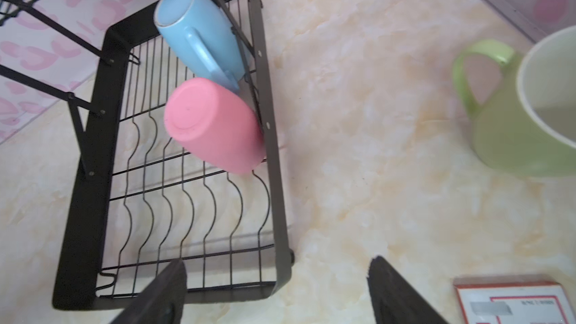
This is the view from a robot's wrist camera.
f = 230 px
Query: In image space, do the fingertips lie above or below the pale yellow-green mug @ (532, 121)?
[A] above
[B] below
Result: B
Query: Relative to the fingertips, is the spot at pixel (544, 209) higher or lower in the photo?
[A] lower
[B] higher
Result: B
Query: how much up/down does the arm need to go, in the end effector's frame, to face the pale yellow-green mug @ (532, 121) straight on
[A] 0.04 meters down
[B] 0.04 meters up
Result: B
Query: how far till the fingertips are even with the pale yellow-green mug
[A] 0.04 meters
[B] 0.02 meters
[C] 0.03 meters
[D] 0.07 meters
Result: D
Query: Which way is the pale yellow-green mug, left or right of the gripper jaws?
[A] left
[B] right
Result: B
